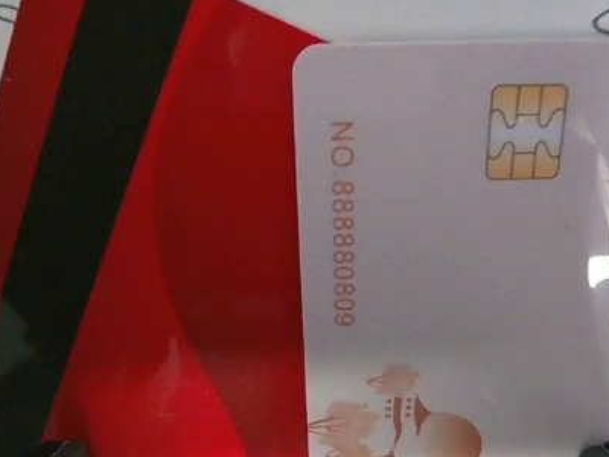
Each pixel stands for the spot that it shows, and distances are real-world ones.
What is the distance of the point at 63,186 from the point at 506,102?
0.180 feet

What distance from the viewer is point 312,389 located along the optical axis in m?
0.093

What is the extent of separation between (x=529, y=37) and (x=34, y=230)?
0.065 meters

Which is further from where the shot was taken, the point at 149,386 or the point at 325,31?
the point at 149,386

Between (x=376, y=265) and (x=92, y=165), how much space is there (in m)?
0.038

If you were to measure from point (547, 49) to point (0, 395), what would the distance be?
0.088 metres

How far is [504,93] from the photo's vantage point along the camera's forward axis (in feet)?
0.247

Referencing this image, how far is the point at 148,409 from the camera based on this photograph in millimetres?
96

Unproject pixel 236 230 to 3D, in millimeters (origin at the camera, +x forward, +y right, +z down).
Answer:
(84, -9, 0)

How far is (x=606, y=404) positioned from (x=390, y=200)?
0.145 feet

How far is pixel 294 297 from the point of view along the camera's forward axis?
0.287 ft

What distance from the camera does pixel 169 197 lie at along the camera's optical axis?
0.272ft

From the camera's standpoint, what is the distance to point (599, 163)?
78 mm

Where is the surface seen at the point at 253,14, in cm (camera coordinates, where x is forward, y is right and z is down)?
(7.4, -0.6, -2.4)

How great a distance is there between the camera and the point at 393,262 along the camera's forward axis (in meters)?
0.084

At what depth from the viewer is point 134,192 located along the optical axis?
83mm

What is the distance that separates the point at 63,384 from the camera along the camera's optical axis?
0.096 meters

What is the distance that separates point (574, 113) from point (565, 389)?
39mm

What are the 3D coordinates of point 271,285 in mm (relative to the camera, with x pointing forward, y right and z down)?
(87, -4, 8)
